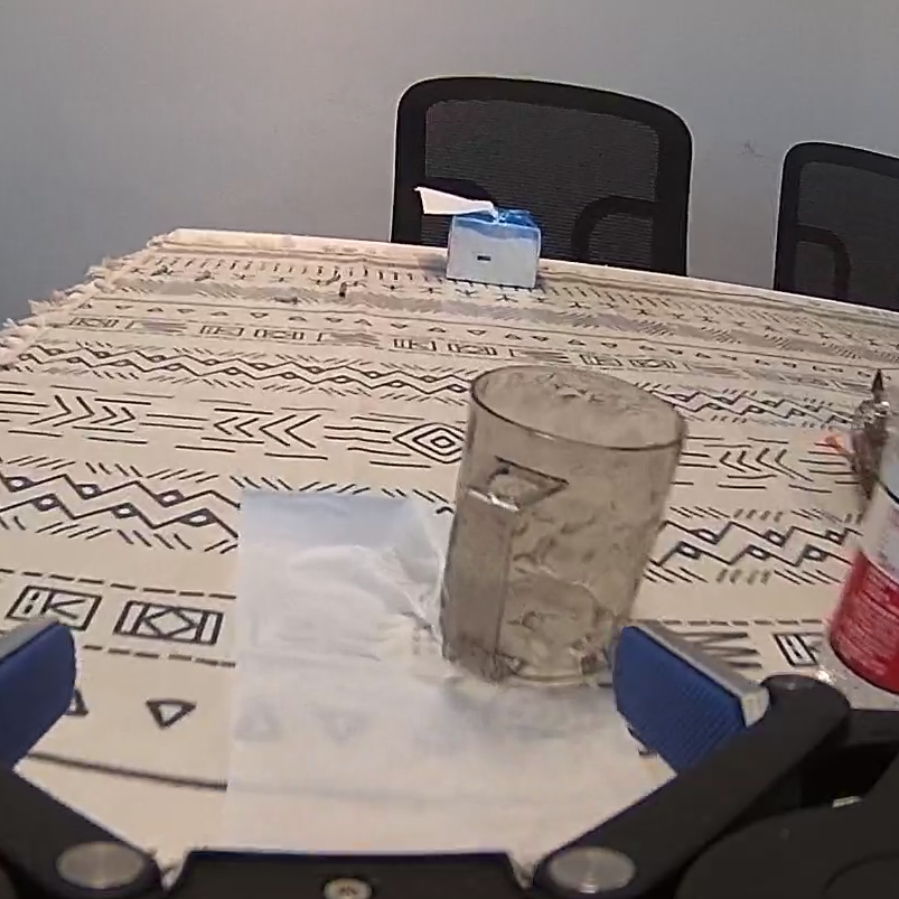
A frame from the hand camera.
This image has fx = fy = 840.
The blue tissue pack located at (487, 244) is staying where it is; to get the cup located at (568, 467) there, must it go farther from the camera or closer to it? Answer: farther
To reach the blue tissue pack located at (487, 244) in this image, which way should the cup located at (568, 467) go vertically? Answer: up
